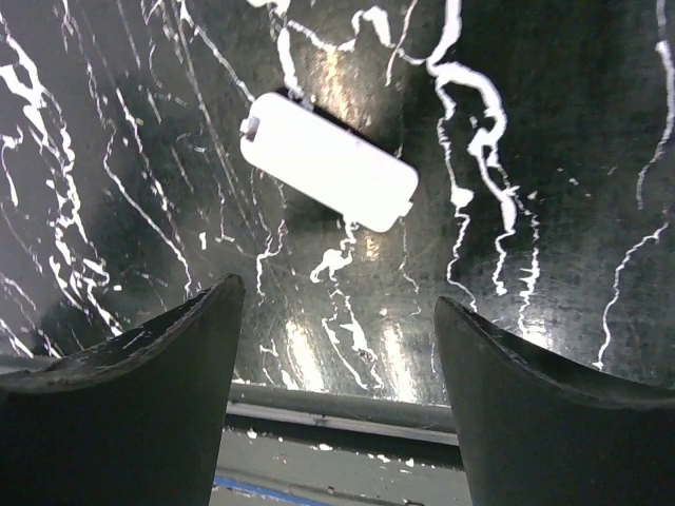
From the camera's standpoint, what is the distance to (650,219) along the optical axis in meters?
0.121

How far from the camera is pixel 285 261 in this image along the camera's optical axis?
0.582 feet

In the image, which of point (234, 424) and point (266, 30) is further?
point (234, 424)

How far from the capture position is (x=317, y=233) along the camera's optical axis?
16.4cm

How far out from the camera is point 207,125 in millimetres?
156

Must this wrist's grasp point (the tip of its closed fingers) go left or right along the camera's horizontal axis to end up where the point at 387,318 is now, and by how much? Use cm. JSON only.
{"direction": "right", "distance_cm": 2.1}

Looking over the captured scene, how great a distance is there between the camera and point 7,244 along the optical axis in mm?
243

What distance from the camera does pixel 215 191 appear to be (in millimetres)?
171

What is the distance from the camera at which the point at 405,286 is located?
6.42 inches

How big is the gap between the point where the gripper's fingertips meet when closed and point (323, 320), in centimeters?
4.0

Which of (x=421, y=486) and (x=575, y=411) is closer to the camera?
(x=575, y=411)

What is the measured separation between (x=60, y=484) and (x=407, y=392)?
0.158 meters

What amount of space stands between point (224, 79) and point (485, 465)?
145mm

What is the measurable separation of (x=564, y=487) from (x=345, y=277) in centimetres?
11.0

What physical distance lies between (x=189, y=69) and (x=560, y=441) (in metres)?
0.155

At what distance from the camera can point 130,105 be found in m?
0.163

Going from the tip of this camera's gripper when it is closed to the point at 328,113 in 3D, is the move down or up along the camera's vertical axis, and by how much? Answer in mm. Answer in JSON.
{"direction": "up", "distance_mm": 68}

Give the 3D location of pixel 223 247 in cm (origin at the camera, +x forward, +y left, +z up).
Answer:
(18.5, 5.3, 0.5)

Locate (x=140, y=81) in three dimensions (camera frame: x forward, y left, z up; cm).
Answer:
(15.6, 7.7, 6.7)

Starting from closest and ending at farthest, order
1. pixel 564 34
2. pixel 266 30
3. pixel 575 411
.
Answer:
pixel 575 411 < pixel 564 34 < pixel 266 30

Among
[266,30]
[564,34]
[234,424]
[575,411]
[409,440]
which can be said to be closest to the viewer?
[575,411]

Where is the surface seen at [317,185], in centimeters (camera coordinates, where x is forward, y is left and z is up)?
(14.8, 0.8, 2.6)

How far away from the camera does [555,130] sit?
0.118 m

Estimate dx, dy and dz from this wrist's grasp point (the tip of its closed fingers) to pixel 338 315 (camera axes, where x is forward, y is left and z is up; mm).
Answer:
(34, 0, -6)

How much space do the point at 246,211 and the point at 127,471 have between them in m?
0.117

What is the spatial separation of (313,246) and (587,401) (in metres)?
0.118

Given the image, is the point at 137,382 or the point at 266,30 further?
the point at 266,30
